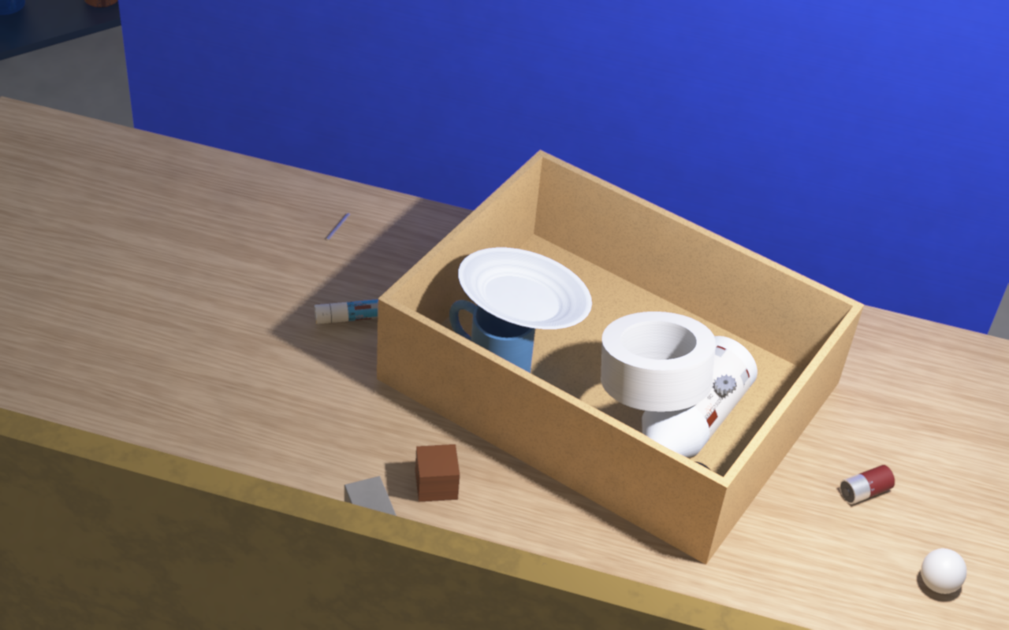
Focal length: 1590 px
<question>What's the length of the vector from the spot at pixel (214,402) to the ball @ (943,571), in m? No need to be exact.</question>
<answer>0.7 m</answer>
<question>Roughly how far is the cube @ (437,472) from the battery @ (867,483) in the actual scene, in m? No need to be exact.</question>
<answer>0.4 m</answer>
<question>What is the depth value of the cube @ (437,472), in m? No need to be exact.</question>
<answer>1.6 m</answer>
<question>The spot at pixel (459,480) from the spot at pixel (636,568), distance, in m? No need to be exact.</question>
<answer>0.2 m</answer>
